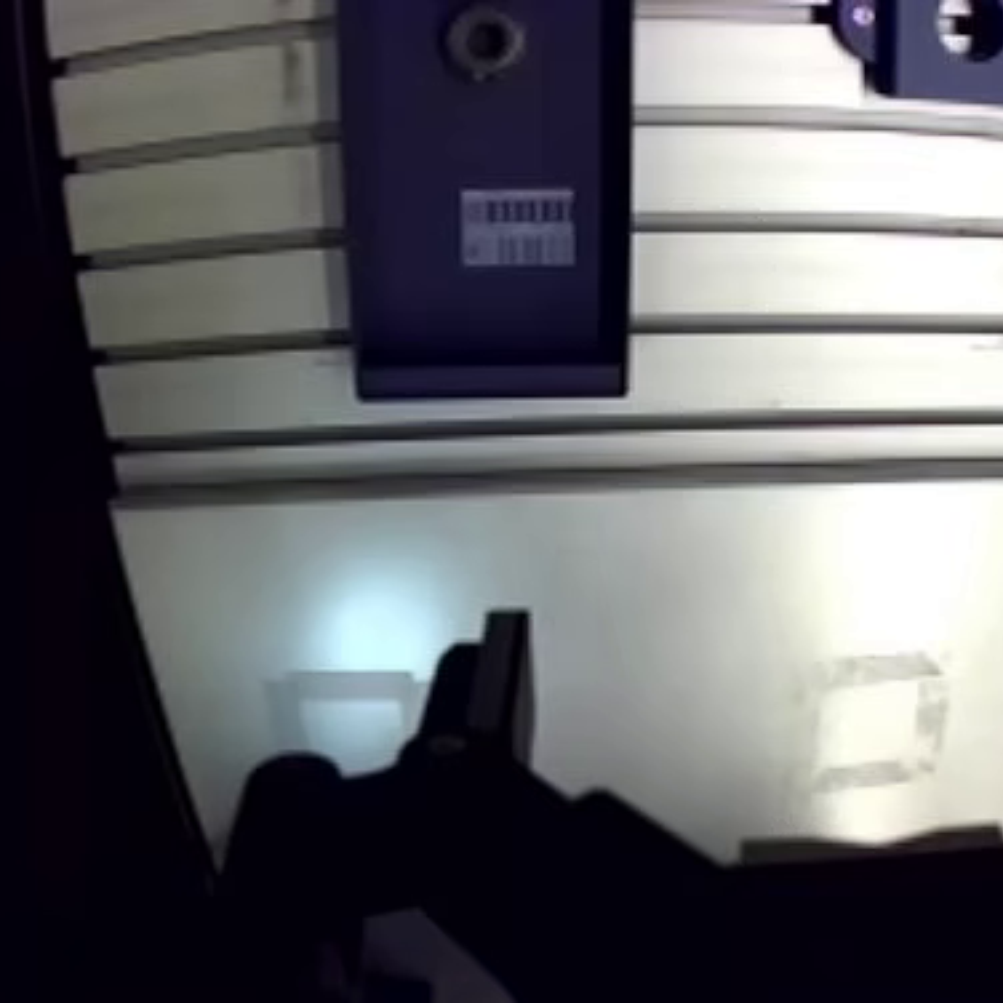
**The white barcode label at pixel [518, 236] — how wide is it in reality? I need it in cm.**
Roughly 3.5 centimeters.

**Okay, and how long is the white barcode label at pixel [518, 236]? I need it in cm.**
Roughly 5.1 centimeters.

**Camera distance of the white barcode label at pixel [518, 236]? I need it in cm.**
Roughly 45.5 centimeters.

